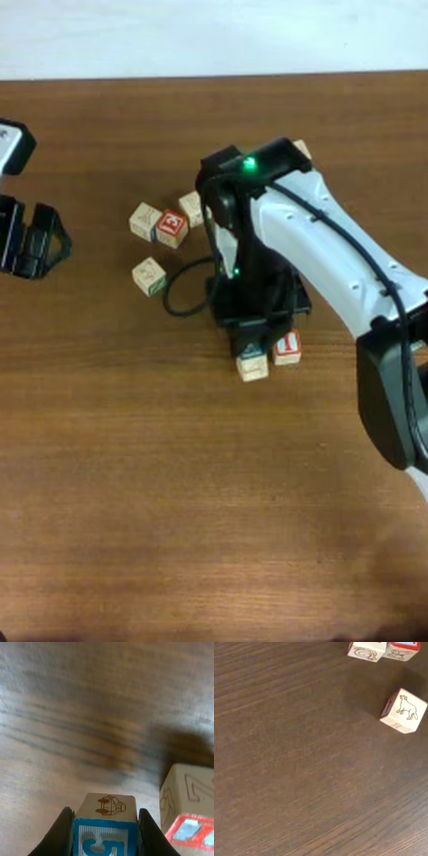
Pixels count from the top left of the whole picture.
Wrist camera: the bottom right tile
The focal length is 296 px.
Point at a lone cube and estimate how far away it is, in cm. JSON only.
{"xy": [404, 710], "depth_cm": 26.8}
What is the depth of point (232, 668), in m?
0.26
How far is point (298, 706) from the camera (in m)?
0.28
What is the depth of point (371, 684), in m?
0.29
